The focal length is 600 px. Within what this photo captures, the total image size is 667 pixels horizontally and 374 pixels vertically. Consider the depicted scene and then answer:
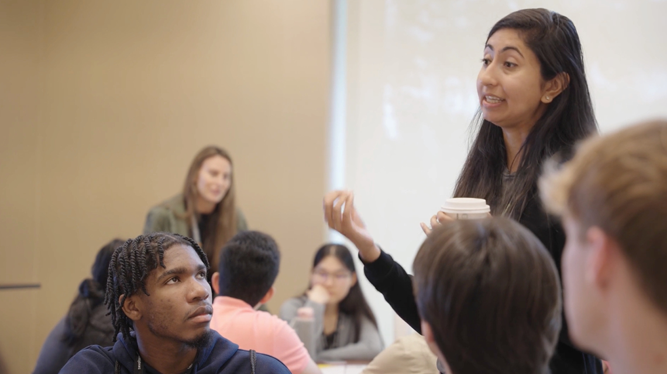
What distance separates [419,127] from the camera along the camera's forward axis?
178 inches

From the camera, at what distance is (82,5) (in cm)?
486

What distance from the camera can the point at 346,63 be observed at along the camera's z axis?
473cm

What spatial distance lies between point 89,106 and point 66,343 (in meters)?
2.78

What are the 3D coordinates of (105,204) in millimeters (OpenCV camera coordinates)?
(-1844, 139, 4863)

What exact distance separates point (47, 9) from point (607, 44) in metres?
4.34

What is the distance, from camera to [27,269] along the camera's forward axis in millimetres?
4758

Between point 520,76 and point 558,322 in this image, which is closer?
point 558,322

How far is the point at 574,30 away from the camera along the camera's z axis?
1.57m

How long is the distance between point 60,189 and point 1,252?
26.3 inches

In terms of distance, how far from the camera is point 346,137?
15.5 ft

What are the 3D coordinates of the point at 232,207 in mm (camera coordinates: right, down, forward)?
(-683, 141, 4078)

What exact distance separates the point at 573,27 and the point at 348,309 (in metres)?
2.40

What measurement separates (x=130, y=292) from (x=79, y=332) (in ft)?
3.45

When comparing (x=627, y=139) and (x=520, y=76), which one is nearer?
(x=627, y=139)

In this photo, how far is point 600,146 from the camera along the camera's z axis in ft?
2.52

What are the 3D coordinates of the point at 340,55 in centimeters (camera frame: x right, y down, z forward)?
(5, -106, 482)

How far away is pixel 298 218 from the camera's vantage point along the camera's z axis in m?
4.80

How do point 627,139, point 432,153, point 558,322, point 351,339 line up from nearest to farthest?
point 627,139 → point 558,322 → point 351,339 → point 432,153

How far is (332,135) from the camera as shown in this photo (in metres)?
4.82

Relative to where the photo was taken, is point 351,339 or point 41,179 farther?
point 41,179

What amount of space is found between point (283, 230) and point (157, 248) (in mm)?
3095

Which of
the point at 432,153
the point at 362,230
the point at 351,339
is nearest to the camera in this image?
the point at 362,230
